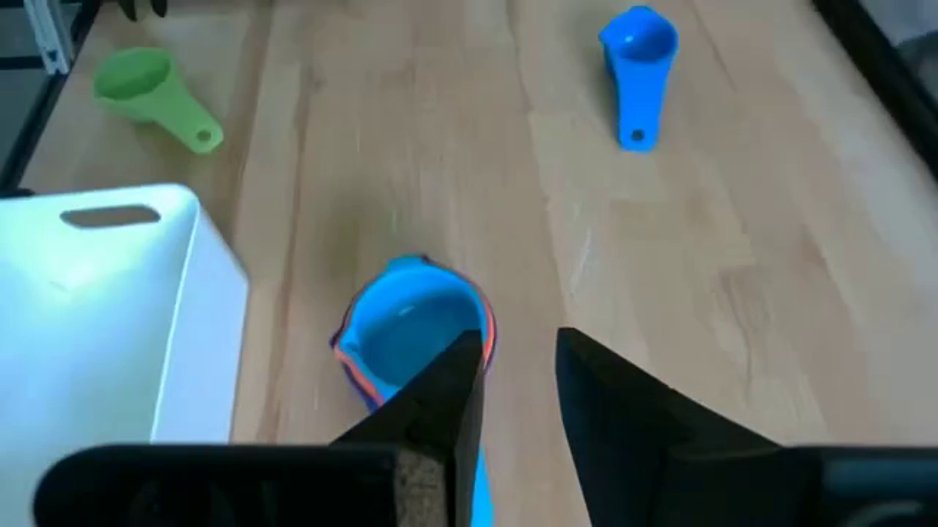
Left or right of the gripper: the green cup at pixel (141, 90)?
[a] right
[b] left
b

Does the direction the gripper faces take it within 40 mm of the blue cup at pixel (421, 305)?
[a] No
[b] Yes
a

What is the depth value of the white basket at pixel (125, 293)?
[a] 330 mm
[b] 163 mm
a

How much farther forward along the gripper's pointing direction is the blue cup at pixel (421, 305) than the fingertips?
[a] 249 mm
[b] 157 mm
b

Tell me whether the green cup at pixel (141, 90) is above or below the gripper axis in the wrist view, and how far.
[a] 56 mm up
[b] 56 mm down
a

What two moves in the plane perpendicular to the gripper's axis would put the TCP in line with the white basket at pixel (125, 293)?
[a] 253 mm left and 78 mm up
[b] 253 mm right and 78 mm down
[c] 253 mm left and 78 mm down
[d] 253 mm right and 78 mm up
c

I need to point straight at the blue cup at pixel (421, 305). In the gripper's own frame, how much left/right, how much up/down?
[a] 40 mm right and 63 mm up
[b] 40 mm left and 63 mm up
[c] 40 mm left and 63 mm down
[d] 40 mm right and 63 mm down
c

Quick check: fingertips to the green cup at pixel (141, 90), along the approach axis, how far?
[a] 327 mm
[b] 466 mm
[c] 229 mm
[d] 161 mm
a

